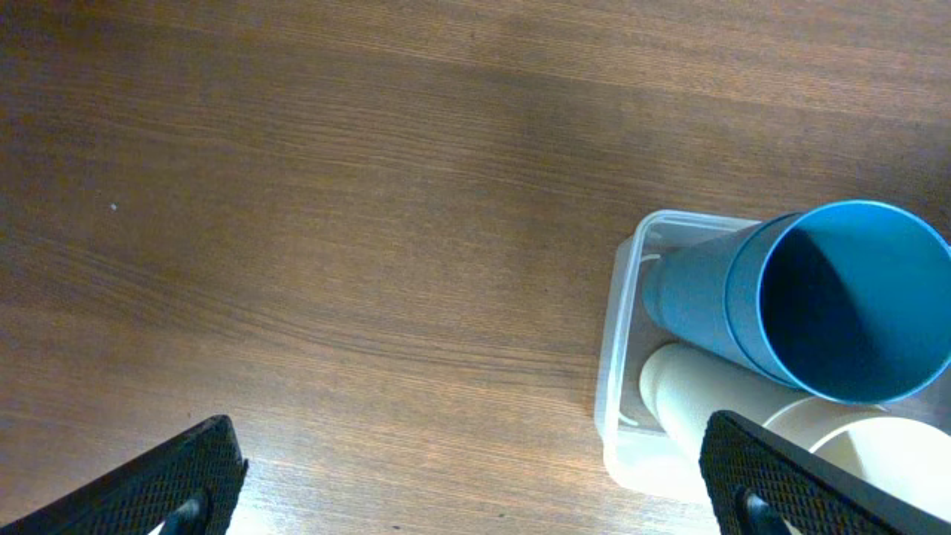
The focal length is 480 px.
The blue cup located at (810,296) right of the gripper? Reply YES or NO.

YES

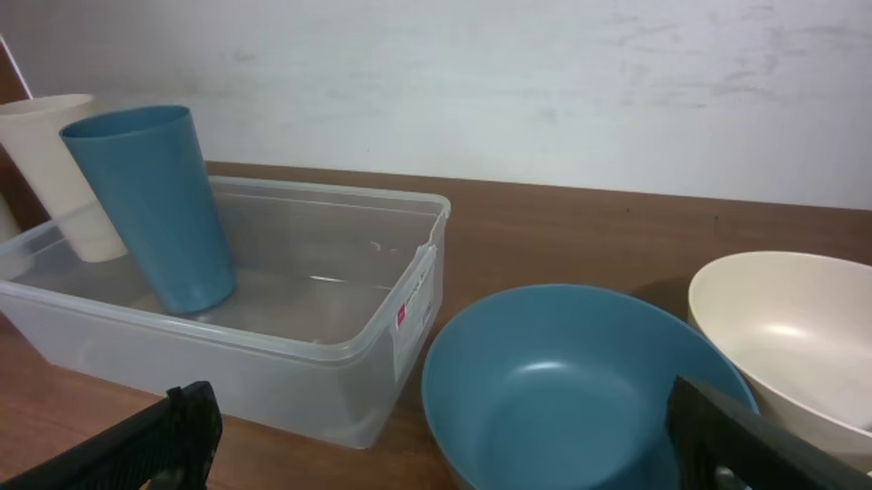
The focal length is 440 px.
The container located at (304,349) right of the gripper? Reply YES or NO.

NO

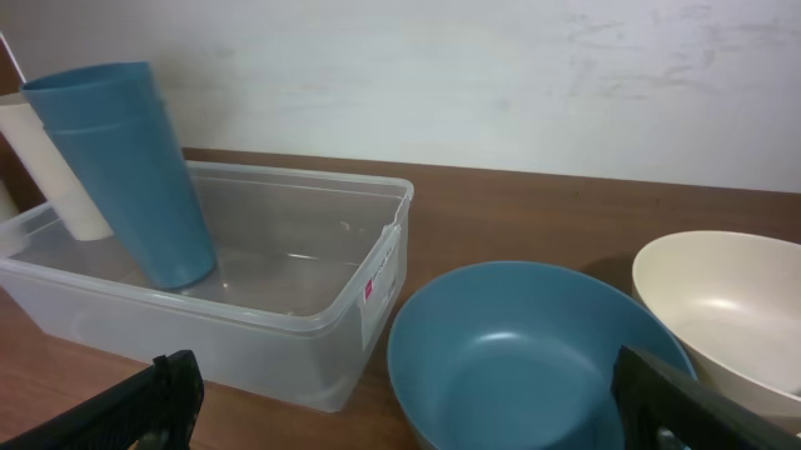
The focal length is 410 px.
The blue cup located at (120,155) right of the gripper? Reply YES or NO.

NO

